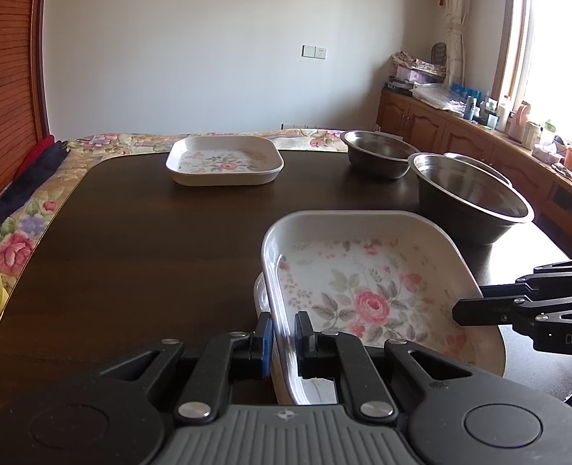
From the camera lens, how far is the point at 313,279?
0.190m

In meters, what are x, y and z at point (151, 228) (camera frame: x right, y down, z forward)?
(-0.128, -0.004, 0.277)

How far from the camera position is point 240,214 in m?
0.311

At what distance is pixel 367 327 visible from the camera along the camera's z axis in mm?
172

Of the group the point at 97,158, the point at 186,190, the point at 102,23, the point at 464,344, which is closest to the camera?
the point at 464,344

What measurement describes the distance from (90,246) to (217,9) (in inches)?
78.50

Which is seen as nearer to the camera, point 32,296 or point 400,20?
point 32,296

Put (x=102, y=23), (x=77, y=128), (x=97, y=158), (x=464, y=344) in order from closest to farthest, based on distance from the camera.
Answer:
(x=464, y=344) < (x=97, y=158) < (x=102, y=23) < (x=77, y=128)

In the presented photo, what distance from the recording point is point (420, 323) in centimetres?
17.8

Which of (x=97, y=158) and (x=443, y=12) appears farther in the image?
(x=443, y=12)

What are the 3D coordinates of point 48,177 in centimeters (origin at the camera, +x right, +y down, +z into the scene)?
(-76.9, -19.1, 77.1)

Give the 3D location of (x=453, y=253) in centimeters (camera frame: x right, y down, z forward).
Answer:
(12.0, 1.4, 19.7)

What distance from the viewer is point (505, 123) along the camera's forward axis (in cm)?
141.7

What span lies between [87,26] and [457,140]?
2419mm

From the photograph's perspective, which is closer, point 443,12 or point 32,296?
point 32,296

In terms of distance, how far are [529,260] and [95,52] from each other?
233.2cm

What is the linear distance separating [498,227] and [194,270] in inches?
11.80

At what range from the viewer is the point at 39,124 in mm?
859

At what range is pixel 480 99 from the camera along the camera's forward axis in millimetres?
1572

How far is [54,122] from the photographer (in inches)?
64.93

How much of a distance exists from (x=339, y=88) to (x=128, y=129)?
153.8 centimetres

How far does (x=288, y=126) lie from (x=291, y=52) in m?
0.556

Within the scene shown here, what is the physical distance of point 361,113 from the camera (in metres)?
2.228
